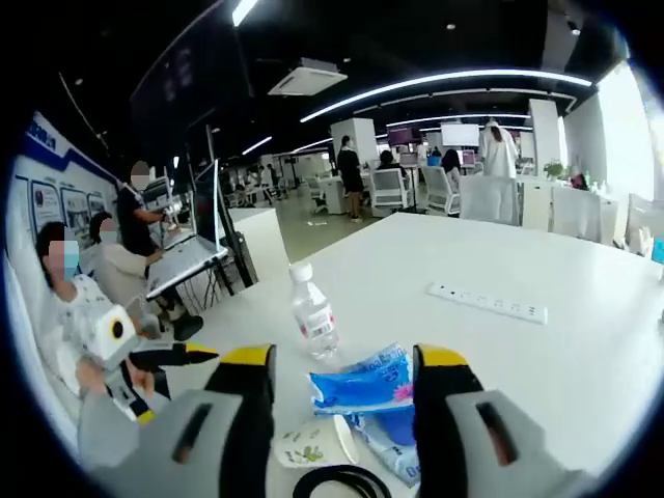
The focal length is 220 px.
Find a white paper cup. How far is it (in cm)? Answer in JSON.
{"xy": [326, 436], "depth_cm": 16.4}
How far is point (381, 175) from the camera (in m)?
2.70
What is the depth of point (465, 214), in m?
1.32
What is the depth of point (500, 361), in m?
0.25
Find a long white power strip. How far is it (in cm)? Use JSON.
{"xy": [492, 305], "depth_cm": 37.5}
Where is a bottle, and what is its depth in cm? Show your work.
Position in the image: (312, 310)
Edges: (294, 316), (329, 304)
Size in pixels = √((329 − 294)² + (316 − 304)²) = 37 px
Actual size ≈ 5.4 cm
Distance = focal length × actual size / size in pixels = 220 × 5.4 / 37 = 32.1 cm
